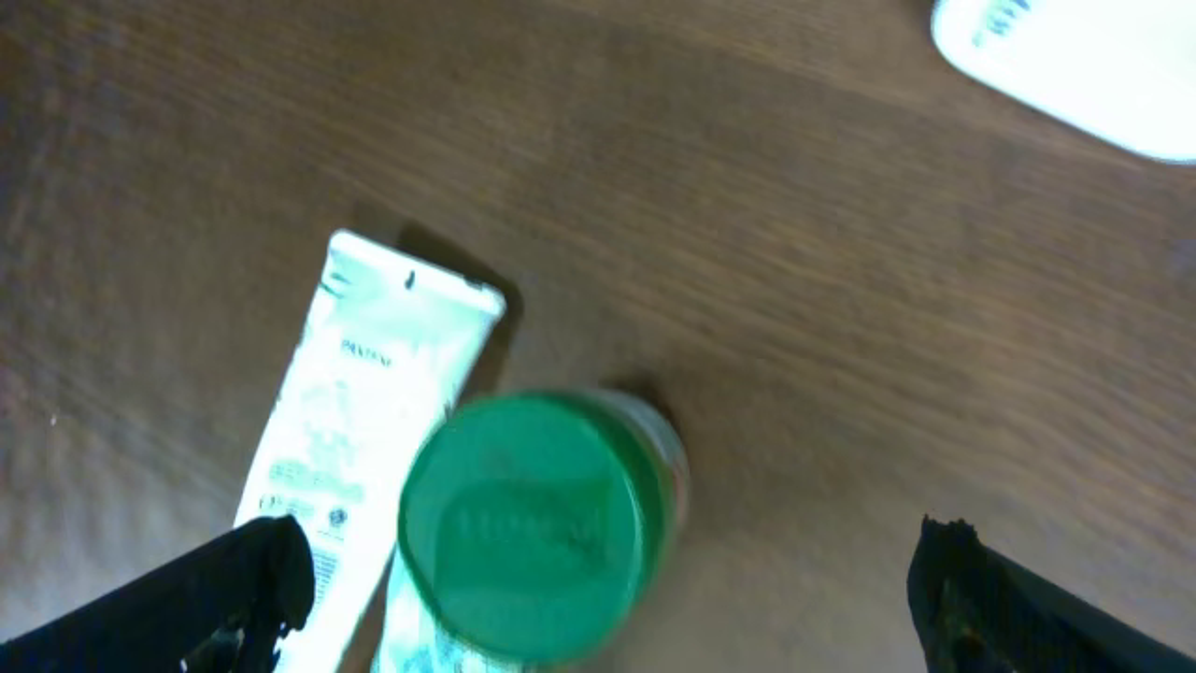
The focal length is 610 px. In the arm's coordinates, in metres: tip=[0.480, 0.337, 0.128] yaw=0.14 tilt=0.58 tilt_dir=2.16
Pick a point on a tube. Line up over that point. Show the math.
Tube: at (400, 318)
Spot straight below the gripper: (650, 503)
Offset right in the picture ≈ -0.109 m
Offset up in the picture ≈ 0.054 m
Picture right, in the arm's axes = (cos(yaw), sin(yaw)) = (cos(0.14), sin(0.14)) = (0.990, 0.140)
Picture up, in the arm's axes = (-sin(yaw), cos(yaw)) = (-0.140, 0.990)
Move = offset right × picture right + offset up × picture up = -0.109 × (0.990, 0.140) + 0.054 × (-0.140, 0.990) = (-0.115, 0.038) m
Goal = tip + move = (0.480, 0.337) + (-0.115, 0.038) = (0.365, 0.375) m
Distance to move = √((-0.115)² + 0.038²) = 0.121 m
Lined up before moving (within 0.02 m)? 0.121 ≥ 0.02, so no
